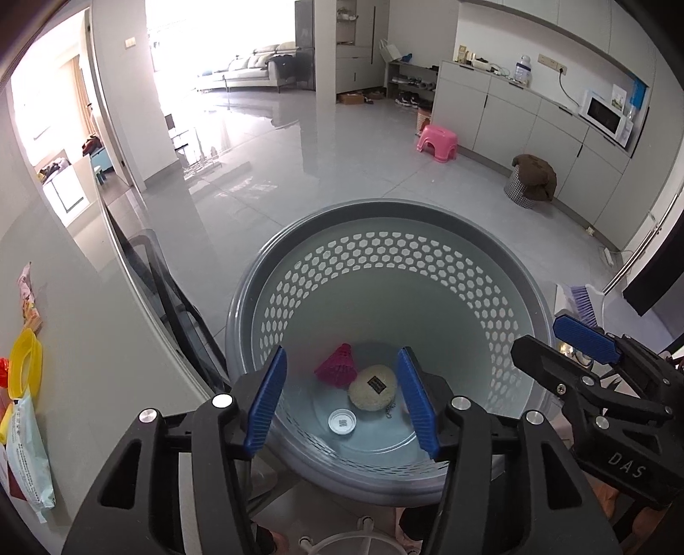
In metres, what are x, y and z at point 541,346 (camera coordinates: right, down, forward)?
(0.098, 0.030, 0.099)

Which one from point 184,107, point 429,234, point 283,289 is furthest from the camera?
point 184,107

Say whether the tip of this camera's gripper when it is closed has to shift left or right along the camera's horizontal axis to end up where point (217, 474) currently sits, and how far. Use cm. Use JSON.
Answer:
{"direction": "left", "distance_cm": 2.9}

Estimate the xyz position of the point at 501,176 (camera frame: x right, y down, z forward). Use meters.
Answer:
(1.350, -0.932, 1.785)

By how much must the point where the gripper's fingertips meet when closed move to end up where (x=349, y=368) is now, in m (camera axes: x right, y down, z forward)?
(0.011, 0.085, 0.236)

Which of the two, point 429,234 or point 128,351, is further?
point 429,234

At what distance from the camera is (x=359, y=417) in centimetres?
35.6

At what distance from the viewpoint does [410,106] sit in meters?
2.822

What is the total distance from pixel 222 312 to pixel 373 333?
0.857 metres

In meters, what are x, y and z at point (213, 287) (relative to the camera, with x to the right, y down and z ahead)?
(-0.589, 0.010, 1.101)

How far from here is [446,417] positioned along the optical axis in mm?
71

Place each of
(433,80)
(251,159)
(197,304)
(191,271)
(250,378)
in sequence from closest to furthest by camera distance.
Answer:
(250,378) < (197,304) < (191,271) < (251,159) < (433,80)

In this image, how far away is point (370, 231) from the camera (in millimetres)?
275

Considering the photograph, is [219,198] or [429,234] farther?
[219,198]

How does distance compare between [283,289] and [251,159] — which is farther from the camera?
[251,159]

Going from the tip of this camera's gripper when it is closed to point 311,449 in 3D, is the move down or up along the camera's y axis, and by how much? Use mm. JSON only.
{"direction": "down", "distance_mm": 58}

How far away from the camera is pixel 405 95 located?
284.8 centimetres

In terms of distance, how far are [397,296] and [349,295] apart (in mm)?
62

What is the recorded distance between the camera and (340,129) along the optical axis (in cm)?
217.5

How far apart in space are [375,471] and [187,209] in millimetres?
1808

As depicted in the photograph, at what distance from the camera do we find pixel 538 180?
131.8cm

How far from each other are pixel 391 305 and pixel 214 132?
307.4cm

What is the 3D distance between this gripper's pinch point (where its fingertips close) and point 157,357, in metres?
0.117

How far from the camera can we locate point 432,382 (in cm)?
9.0

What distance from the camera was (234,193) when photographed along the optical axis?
61.10 inches

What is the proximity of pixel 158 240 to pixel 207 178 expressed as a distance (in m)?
0.685

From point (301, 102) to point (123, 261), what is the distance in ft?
11.976
